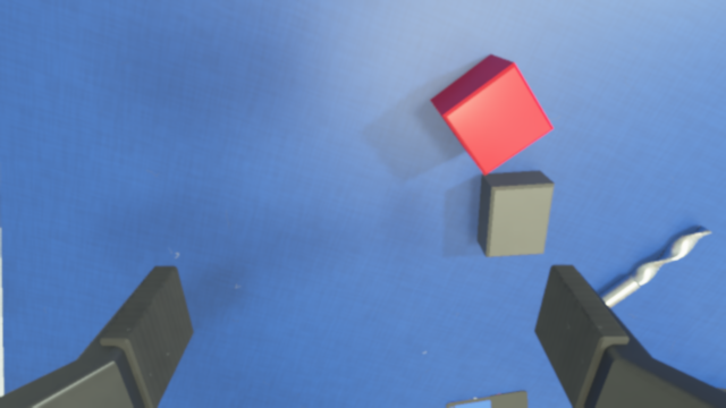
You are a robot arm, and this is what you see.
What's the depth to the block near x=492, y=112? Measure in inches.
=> Approximately 6.3 in.
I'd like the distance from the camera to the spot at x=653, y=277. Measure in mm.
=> I'd say 236 mm.
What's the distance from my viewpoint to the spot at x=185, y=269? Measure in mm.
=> Roughly 226 mm from the viewpoint.
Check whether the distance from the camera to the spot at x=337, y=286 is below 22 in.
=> Yep
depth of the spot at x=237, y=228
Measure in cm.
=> Estimated at 21.6 cm.
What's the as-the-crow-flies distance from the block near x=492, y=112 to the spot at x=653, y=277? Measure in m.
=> About 0.158 m, straight-line.
